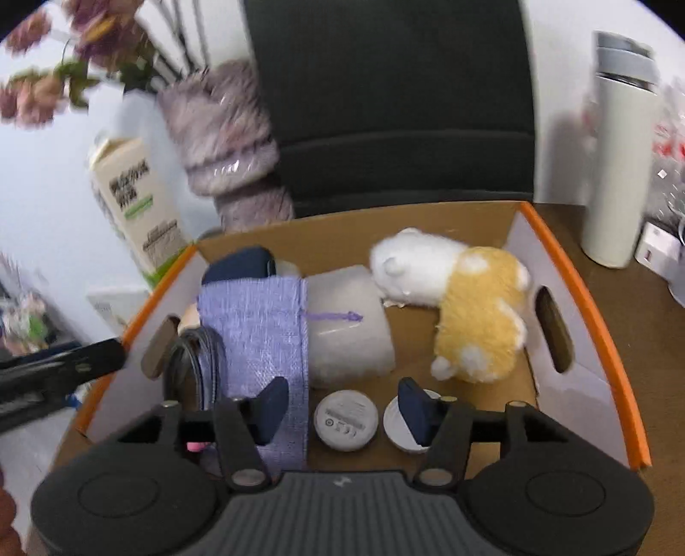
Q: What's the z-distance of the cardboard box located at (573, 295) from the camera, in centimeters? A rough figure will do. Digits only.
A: 17
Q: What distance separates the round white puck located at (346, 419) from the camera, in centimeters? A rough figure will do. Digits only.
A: 19
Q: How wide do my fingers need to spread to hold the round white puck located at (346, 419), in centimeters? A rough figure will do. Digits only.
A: 4
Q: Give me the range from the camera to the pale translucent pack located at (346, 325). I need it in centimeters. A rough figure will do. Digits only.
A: 22
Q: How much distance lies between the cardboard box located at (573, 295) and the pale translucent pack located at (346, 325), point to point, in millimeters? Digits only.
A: 161
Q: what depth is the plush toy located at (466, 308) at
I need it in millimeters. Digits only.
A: 209
